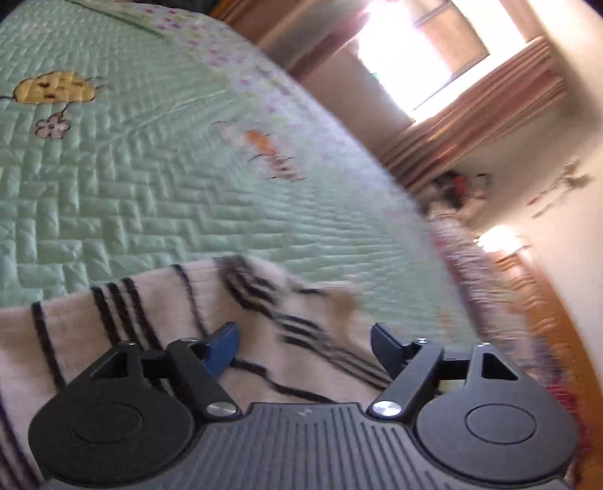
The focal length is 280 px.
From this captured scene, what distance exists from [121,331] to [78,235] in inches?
2.58

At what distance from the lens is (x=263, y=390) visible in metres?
0.167

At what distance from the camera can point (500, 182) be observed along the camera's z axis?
2008mm

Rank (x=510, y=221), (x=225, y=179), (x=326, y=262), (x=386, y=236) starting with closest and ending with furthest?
1. (x=225, y=179)
2. (x=326, y=262)
3. (x=386, y=236)
4. (x=510, y=221)

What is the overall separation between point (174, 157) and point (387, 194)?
3.060ft

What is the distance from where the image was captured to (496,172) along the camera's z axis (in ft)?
6.731

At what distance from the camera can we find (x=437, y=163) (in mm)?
2006

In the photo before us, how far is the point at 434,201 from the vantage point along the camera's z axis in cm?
202.4

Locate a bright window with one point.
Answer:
(414, 57)

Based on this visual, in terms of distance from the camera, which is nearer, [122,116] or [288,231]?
[122,116]

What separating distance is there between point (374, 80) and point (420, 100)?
17.50 inches

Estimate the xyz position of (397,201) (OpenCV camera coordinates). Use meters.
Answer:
(0.378, -0.243, 1.116)

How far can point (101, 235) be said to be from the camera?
5.50 inches

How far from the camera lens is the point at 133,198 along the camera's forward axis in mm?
173

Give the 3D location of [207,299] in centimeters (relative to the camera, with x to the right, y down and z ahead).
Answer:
(-6.6, 2.6, 17.7)

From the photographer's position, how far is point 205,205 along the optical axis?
0.232m

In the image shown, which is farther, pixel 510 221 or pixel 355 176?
pixel 510 221

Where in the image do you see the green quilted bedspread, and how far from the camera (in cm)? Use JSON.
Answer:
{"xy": [150, 169], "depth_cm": 20.1}

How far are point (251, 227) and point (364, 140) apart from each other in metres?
2.045
